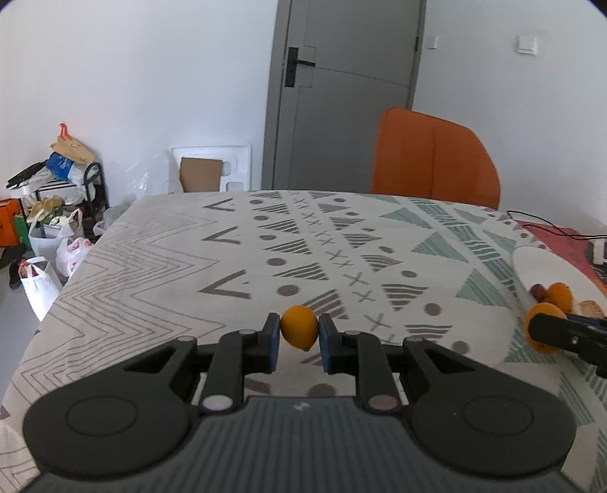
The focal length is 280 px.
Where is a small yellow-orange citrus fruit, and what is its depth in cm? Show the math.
Position in the image: (299, 327)
Opposite edges: (289, 344), (310, 309)
Apparent size = sqrt((310 - 289)^2 + (344 - 309)^2) = 41 px
Physical size: about 2.0 cm
Distance from the camera = focal length * physical size / apparent size = 280 * 2.0 / 41 = 13.7 cm
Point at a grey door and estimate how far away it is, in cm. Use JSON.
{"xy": [341, 94], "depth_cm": 142.7}
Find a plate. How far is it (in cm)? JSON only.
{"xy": [531, 258], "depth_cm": 29.0}
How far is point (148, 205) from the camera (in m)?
0.36
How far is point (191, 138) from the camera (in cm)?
141.3
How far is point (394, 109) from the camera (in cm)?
66.5
